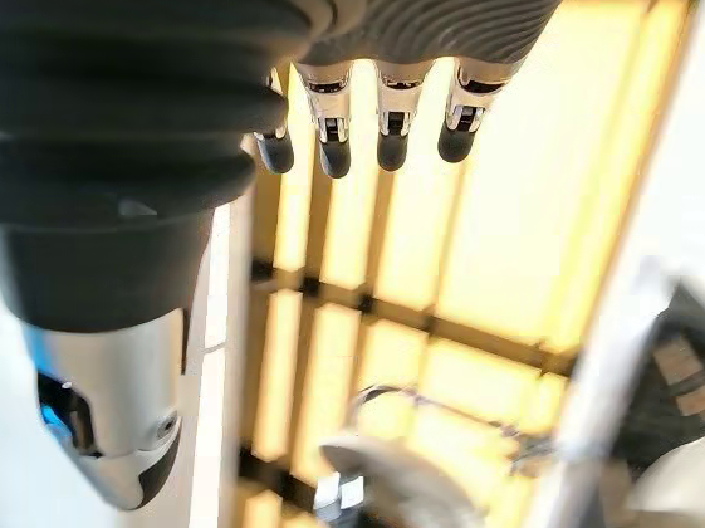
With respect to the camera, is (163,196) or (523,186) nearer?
(163,196)

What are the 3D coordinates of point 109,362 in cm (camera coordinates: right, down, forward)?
(-4.1, 1.7, 6.6)

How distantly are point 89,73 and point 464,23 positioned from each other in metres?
0.07

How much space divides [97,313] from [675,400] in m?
0.70

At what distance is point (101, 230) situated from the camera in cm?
5.4

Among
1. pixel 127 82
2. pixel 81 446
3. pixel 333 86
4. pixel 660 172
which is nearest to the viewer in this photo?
pixel 127 82

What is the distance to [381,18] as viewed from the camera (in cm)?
8.1

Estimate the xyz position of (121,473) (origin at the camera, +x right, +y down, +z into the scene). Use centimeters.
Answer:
(-4.8, 4.3, 7.9)

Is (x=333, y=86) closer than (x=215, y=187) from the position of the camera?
No

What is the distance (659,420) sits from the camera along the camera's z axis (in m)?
0.55

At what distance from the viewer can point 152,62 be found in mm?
48

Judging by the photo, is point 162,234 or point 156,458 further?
point 156,458

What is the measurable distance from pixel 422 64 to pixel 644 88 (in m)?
0.77

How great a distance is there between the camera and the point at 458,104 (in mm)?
143

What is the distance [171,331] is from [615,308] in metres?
0.70

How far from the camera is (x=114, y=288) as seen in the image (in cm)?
6.0

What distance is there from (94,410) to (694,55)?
32.40 inches

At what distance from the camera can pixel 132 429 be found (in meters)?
0.07

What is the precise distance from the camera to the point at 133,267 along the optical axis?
0.06 m

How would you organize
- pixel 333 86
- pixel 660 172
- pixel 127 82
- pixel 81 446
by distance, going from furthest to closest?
pixel 660 172, pixel 333 86, pixel 81 446, pixel 127 82

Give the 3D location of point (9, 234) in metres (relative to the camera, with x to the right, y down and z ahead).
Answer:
(-0.045, -0.004, 0.051)

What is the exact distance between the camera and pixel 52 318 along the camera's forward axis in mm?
60
